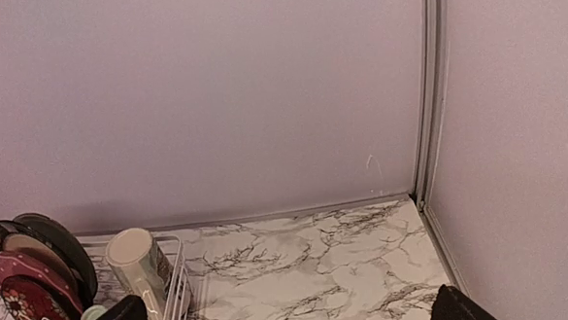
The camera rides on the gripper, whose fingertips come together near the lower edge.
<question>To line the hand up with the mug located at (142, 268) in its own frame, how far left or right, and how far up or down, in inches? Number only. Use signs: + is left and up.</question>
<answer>[+7.3, -9.0]</answer>
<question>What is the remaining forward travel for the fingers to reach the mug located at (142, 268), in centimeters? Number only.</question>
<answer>22.4</answer>
